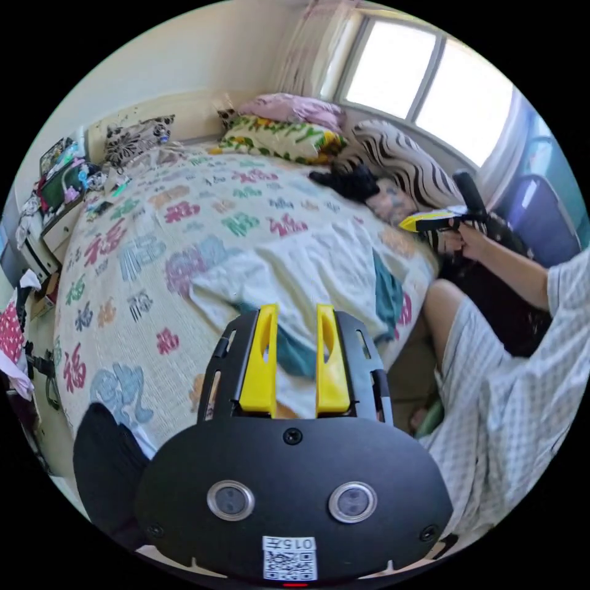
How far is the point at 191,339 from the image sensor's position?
10.64 inches

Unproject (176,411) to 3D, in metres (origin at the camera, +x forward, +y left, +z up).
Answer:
(0.202, 0.197, -0.178)

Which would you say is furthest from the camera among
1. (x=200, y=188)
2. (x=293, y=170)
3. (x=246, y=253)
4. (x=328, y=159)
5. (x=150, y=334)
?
(x=328, y=159)

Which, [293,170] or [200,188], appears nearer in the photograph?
[200,188]

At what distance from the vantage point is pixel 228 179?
603mm

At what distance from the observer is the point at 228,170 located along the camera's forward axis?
670mm

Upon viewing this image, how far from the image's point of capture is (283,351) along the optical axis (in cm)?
29.1

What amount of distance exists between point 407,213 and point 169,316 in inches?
36.67

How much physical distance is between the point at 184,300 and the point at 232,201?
0.40 metres

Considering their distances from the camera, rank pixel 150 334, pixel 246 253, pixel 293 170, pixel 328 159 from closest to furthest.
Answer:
pixel 150 334 → pixel 246 253 → pixel 293 170 → pixel 328 159

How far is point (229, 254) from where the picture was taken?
0.38m

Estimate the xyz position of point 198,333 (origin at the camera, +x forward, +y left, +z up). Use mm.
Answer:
(280, 180, -58)

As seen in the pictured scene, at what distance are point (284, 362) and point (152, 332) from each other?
0.851 ft

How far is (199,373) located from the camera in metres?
0.24

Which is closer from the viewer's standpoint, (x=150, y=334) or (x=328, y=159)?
(x=150, y=334)

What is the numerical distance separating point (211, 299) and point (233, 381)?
0.949 ft

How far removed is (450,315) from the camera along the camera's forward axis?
37.7 cm

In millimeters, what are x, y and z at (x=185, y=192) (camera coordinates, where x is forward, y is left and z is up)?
(515, 446, 431)

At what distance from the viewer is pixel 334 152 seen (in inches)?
38.01

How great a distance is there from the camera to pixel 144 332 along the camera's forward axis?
0.817ft

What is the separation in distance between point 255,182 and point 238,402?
78.8 centimetres

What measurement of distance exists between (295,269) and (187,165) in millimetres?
1027

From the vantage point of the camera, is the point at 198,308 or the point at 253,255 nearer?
the point at 198,308
